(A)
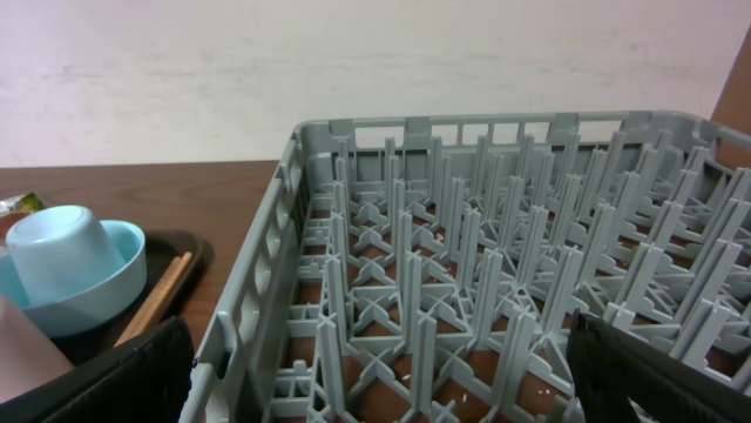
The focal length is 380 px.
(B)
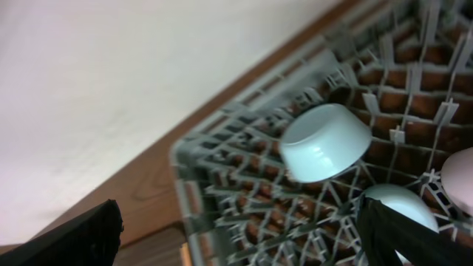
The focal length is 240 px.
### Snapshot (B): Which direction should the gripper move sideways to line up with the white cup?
Right.

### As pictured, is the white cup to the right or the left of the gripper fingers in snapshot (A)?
Left.

